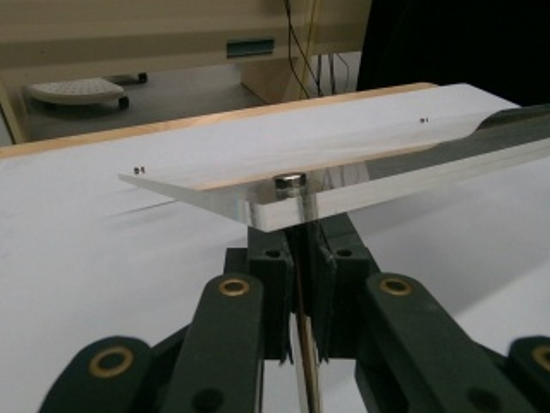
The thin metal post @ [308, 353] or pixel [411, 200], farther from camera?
pixel [411, 200]
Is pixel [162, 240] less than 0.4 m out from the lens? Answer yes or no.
Yes
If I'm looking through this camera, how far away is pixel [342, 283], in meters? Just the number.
0.078
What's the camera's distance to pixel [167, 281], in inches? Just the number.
9.7
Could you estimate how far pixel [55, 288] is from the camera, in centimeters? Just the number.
23.3
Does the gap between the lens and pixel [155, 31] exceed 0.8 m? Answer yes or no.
Yes
